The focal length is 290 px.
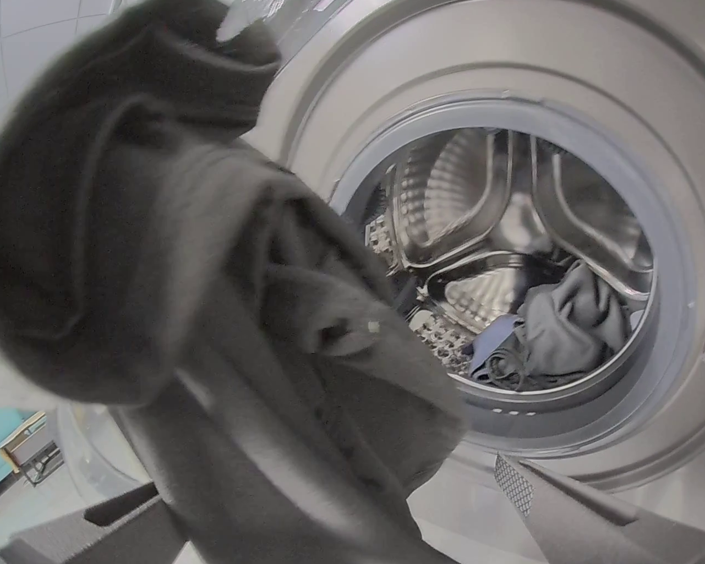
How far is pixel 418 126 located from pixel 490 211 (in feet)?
1.011

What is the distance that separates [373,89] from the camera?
19.4 cm

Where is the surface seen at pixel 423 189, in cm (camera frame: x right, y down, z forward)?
(12.9, -17.2, 51.1)

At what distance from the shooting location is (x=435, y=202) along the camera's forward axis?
1.670 feet

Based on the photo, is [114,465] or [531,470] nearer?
[531,470]

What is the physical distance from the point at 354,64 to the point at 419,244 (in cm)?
41.5

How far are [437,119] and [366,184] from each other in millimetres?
84

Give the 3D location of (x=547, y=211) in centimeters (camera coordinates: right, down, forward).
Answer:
(28.5, -11.1, 37.0)

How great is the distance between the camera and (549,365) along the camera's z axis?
27.6 centimetres

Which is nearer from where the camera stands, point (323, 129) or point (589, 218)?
point (323, 129)

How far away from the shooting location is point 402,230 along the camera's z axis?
1.886ft

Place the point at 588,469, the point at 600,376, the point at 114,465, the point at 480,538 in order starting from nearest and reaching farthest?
the point at 588,469, the point at 600,376, the point at 114,465, the point at 480,538

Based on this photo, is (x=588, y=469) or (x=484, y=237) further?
(x=484, y=237)

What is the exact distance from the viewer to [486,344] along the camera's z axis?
0.383m

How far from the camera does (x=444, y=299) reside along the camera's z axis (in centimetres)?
58.0

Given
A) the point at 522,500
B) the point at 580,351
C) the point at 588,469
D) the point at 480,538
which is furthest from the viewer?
the point at 480,538

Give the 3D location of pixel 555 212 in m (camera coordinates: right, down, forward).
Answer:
(0.296, -0.109, 0.365)

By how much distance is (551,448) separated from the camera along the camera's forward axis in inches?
8.11

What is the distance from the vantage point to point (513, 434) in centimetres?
24.6

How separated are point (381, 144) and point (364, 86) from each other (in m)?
0.049

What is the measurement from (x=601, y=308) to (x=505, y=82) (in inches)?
11.66

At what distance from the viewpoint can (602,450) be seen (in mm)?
171

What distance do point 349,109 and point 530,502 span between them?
0.858 feet
